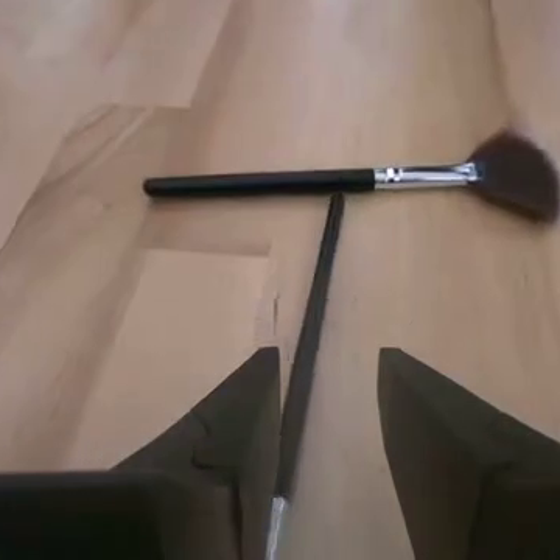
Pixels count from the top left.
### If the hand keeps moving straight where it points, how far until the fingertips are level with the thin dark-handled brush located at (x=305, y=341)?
I'd say 0.036 metres.

